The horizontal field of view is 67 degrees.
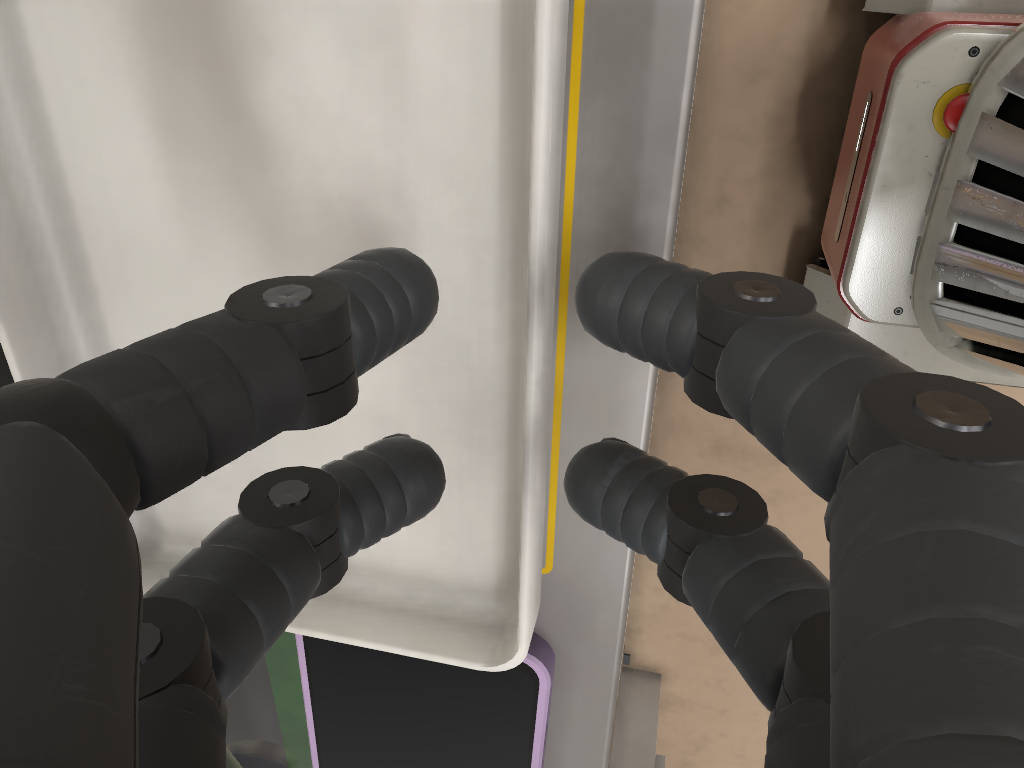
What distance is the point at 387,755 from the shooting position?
0.251m

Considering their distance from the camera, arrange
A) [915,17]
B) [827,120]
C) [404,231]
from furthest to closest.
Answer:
[827,120] > [915,17] > [404,231]

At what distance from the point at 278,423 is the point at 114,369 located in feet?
0.066

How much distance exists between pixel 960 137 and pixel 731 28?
0.328 m

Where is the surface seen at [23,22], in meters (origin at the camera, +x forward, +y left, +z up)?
(0.163, 0.102, 0.076)

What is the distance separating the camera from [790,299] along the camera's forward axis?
0.105 m

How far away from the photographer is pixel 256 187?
0.169 metres

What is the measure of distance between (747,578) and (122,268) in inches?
6.28

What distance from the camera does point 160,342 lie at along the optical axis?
0.090 metres

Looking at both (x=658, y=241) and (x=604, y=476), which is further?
(x=658, y=241)

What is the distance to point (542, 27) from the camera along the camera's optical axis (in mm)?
123

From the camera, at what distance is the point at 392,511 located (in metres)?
0.133

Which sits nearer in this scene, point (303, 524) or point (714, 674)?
point (303, 524)

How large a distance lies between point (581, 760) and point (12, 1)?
250 mm

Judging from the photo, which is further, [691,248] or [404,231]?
[691,248]

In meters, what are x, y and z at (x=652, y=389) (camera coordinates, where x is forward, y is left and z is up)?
(0.176, -0.032, -0.001)

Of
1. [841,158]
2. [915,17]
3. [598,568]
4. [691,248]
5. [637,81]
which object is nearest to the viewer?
[637,81]

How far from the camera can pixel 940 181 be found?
68.9 cm

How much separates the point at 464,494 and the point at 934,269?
67.0 cm

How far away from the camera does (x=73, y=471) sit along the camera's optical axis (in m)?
0.069

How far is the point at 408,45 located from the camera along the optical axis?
0.147 m

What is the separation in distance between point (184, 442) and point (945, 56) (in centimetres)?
74.9

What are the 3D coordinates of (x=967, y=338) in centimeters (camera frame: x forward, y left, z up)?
(71.3, -41.9, 4.2)
